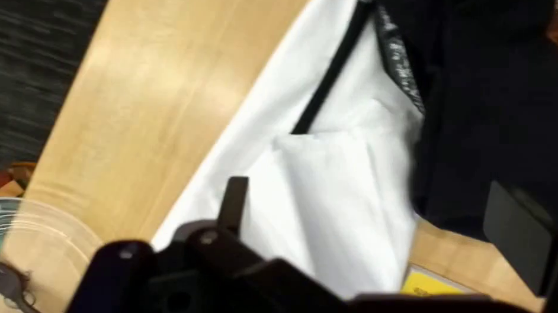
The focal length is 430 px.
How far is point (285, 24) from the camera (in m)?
0.349
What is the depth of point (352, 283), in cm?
36.3
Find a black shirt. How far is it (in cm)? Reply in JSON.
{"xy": [510, 90], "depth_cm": 32.2}
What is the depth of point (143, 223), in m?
0.385
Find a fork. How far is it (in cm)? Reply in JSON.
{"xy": [6, 284], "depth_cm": 38.3}
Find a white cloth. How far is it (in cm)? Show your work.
Location: (333, 190)
Edge pixels: (243, 102), (412, 212)
Size in pixels = √((412 - 243)² + (212 - 102)²) = 202 px
True size ≈ 17.2 cm
Depth = focal length · true size / size in pixels = 430 · 17.2 / 202 = 36.6 cm
